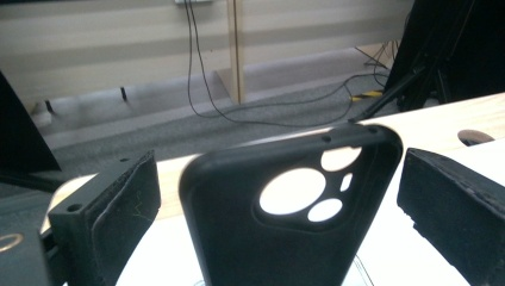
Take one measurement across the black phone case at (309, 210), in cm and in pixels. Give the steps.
Actual size ~ 6.9 cm
Edge pixels: (191, 235), (383, 195)
Size in pixels = sqrt((383 - 191)**2 + (235 - 195)**2) = 196 px
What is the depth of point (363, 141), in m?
0.09
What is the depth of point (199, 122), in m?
1.52
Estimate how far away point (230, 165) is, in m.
0.08
